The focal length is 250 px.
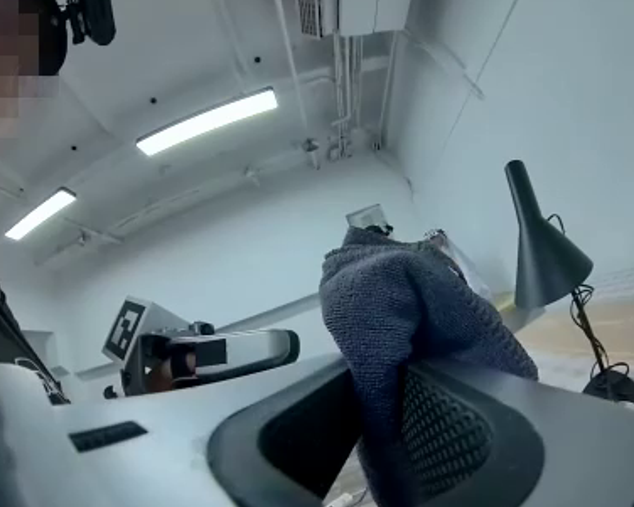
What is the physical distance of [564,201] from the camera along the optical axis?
0.92m

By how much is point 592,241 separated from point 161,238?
428.3 cm

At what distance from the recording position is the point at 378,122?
9.234 feet

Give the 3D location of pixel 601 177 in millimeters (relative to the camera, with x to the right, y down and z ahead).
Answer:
(1242, -318, 658)

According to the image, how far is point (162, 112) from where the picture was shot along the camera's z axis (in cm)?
217.6

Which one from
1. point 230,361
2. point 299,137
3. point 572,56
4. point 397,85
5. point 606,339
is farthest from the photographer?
point 299,137

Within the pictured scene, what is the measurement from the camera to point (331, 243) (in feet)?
9.93

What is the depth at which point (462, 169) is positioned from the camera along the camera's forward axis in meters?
1.76

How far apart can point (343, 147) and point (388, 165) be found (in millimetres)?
644

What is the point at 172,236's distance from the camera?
130.16 inches

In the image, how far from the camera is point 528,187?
361mm

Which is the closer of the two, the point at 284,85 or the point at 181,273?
the point at 284,85

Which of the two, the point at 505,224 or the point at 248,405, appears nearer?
the point at 248,405

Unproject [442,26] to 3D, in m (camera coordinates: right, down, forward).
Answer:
(0.808, -1.625, 1.242)

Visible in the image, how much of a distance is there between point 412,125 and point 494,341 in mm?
2755

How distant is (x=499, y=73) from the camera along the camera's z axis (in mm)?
993

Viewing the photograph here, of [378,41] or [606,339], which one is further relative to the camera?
[378,41]

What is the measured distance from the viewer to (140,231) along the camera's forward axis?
339.6 centimetres

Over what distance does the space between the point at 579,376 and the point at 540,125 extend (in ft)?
4.07

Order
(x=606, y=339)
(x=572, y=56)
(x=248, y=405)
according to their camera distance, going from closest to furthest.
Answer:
(x=248, y=405) → (x=606, y=339) → (x=572, y=56)

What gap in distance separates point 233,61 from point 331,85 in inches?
38.51

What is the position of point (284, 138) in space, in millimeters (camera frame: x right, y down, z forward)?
(-434, -1363, 2932)

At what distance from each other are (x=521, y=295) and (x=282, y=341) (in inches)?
14.68
